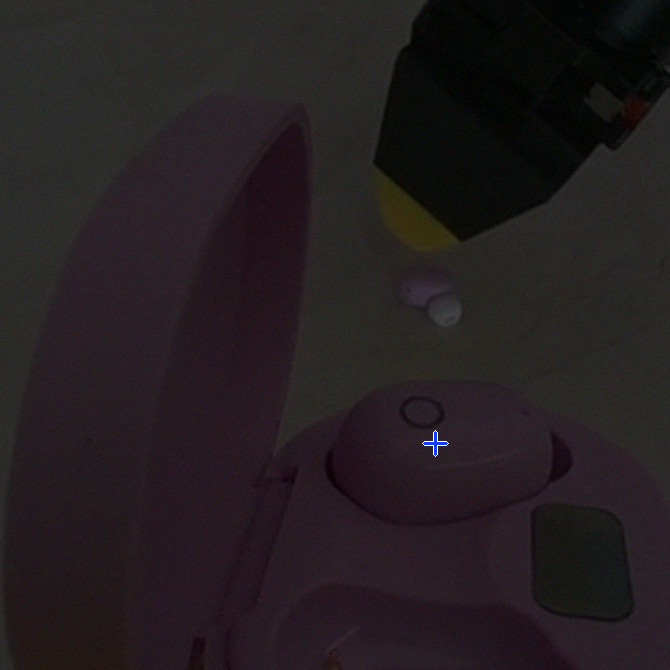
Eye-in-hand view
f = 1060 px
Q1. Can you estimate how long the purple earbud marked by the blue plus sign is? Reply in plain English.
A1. 2.1 centimeters or so.

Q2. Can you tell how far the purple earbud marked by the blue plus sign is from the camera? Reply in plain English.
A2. The purple earbud marked by the blue plus sign sits about 9.6 centimeters away.

